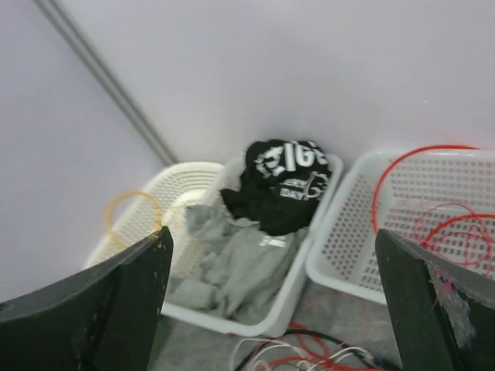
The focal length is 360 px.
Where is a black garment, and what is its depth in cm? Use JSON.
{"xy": [285, 178], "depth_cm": 60.0}
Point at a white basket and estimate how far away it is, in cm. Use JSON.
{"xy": [275, 324], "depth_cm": 51.0}
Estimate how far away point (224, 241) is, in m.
0.64
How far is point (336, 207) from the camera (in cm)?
56.9
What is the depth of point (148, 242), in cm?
12.8
